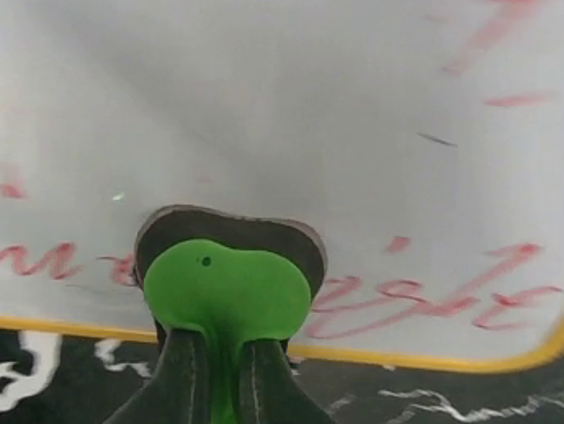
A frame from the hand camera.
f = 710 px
- So how much further back is point (417, 303) than point (100, 117), then in inches? Digits only.
= 1.6
- Point (455, 58) is less than 1.7 inches from camera, true?
= No
- I want to know how far point (326, 72) is from the camera. I need it in inches. Digits only.
= 4.3
- Which is closer to where the photo was taken from, point (440, 69) or point (115, 205)?
= point (440, 69)
